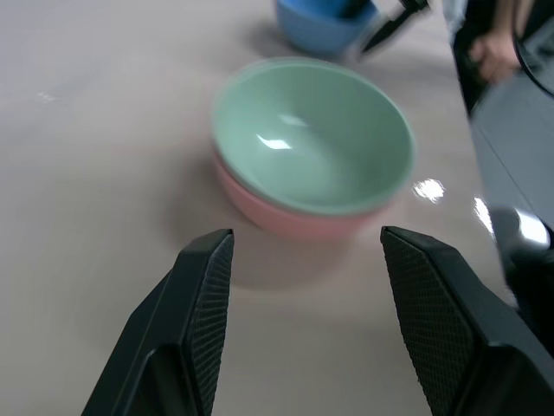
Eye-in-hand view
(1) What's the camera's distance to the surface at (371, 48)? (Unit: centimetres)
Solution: About 38.7 centimetres.
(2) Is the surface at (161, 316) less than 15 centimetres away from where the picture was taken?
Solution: Yes.
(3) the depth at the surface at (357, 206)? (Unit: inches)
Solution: About 7.6 inches.
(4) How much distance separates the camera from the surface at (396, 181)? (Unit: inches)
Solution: About 8.5 inches.
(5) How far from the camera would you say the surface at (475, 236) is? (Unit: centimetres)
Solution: About 27.2 centimetres.
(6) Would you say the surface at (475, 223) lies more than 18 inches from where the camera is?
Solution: No.
